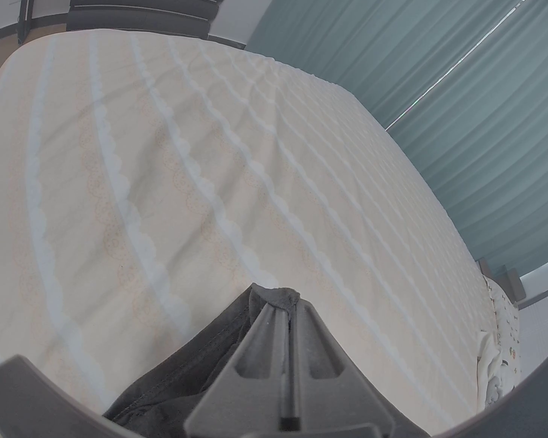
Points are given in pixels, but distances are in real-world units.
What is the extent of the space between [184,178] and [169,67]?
0.244 metres

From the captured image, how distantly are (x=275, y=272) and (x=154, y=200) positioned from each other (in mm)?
132

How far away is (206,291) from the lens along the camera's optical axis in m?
0.152

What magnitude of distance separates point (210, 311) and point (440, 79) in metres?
1.675

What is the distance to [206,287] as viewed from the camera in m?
0.153

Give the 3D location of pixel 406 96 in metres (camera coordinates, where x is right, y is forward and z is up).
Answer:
(0.933, 1.039, 0.857)

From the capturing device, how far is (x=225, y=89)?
0.310m

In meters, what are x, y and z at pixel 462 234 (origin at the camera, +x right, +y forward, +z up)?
(1.484, 1.146, -0.155)

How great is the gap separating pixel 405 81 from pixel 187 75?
1.478 metres

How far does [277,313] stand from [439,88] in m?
1.631

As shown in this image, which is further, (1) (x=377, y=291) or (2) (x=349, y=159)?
(2) (x=349, y=159)

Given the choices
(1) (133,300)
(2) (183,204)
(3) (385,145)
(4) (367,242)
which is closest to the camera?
(1) (133,300)

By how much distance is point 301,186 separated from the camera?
279mm

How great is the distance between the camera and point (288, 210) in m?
0.242

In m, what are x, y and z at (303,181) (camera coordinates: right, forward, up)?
(0.044, 0.287, 0.057)

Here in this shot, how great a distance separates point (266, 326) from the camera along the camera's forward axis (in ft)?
0.241

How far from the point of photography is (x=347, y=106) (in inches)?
29.45

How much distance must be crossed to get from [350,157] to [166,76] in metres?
0.411

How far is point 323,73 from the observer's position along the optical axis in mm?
1347

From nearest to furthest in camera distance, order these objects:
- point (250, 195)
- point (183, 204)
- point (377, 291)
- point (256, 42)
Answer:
point (183, 204)
point (250, 195)
point (377, 291)
point (256, 42)

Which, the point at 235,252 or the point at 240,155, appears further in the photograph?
the point at 240,155

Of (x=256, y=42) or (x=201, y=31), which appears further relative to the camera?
(x=256, y=42)

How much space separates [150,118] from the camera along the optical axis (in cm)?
19.5
